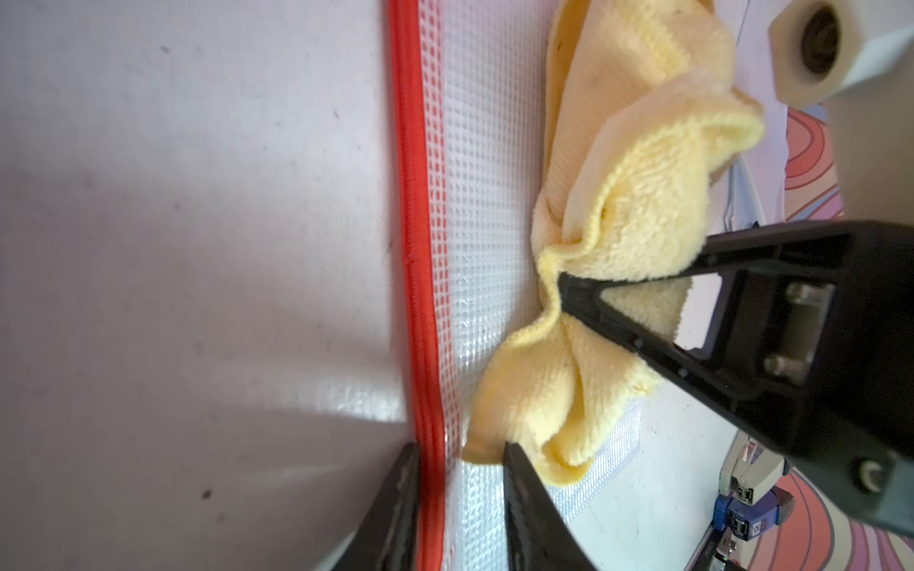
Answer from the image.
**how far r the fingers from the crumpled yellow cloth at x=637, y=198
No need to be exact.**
9 centimetres

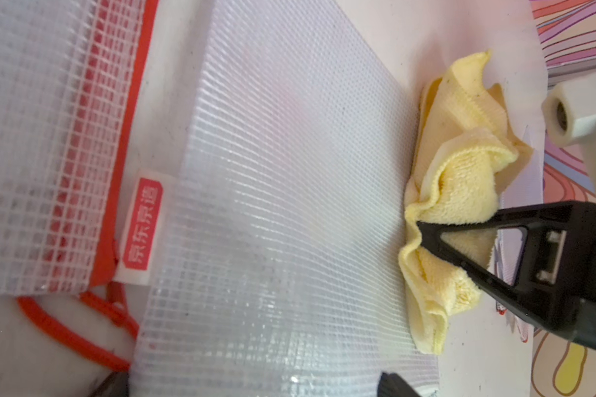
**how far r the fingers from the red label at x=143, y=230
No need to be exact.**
5 centimetres

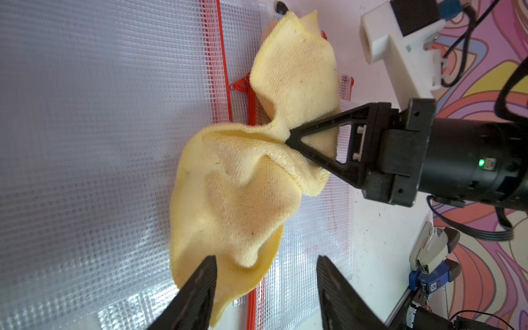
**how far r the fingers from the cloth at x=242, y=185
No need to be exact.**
6 centimetres

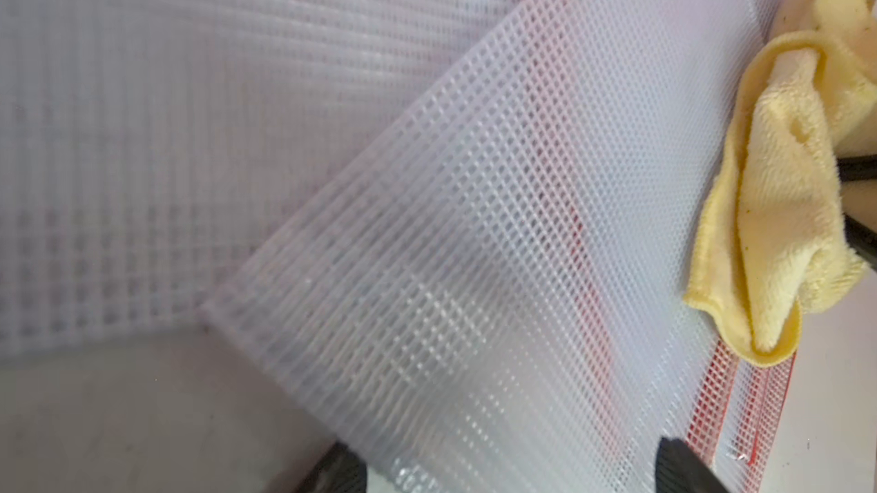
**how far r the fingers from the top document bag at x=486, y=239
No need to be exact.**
5 centimetres

